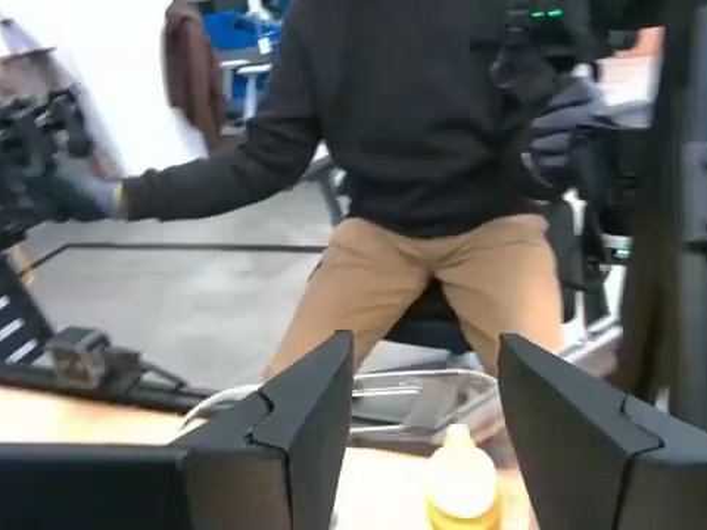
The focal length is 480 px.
**Question:** Not the pixel distance, the real one: how far is the point at (396, 27) from the point at (704, 159)?
**Answer:** 631 mm

**Question:** Range to the point at (165, 90)?
**Answer:** 2782 mm

**Question:** Find the depth of the point at (500, 293).
**Answer:** 799 mm

**Question:** Looking at this photo, what's the depth of the point at (125, 242)?
**Answer:** 2917 mm

**Question:** how far away is the point at (396, 27) from the camera in this shot
**Answer:** 703 mm

**Question:** Farther one, the point at (695, 65) or the point at (117, 315)?
**Answer:** The point at (117, 315)

**Question:** Let me know the depth of the point at (704, 159).
**Answer:** 159 mm

**Question:** How far from the point at (165, 90) is the point at (117, 315)?
**Answer:** 1367 mm

